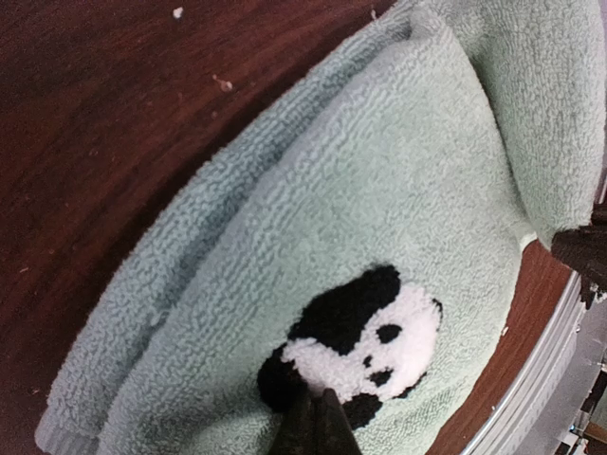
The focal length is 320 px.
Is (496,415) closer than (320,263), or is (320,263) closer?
(320,263)

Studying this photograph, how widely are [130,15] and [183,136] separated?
0.125 feet

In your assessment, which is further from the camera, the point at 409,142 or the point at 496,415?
the point at 496,415

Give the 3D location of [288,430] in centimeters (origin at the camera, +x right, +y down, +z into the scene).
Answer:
(-0.6, 4.7, 6.8)

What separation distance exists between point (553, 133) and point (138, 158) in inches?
4.80

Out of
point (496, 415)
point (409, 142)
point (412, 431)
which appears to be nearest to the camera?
point (409, 142)

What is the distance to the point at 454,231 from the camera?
10.6 cm

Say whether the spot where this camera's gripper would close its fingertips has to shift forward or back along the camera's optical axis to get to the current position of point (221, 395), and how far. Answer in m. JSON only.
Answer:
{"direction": "back", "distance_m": 0.021}

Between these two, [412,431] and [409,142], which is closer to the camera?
[409,142]

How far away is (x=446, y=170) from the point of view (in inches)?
3.86

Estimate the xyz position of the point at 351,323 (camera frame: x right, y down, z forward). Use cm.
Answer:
(1.1, 2.4, 8.7)

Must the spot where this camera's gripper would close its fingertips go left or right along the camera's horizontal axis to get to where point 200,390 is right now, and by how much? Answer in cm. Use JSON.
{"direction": "left", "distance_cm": 2.8}

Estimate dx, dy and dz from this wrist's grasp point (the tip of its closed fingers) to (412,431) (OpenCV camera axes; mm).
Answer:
(40, 28, 18)

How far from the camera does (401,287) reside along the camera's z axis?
96 mm

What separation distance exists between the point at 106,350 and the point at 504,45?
14.2 centimetres

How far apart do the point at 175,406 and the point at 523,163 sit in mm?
131

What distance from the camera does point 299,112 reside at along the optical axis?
0.250 feet

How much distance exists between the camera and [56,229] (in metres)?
0.061

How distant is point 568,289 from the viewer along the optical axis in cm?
22.3

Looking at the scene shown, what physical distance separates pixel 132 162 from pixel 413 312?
0.093 metres

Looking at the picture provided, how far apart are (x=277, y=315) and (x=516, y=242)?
11.9cm

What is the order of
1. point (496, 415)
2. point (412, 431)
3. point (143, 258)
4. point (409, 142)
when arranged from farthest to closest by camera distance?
point (496, 415) → point (412, 431) → point (409, 142) → point (143, 258)

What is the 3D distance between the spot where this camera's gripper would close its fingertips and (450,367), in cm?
5.9

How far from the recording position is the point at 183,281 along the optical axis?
6.7 centimetres

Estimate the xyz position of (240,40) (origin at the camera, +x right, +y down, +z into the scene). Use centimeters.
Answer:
(-2.0, -5.4, 7.5)

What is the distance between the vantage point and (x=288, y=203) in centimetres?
7.0

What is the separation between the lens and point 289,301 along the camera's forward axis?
0.078 meters
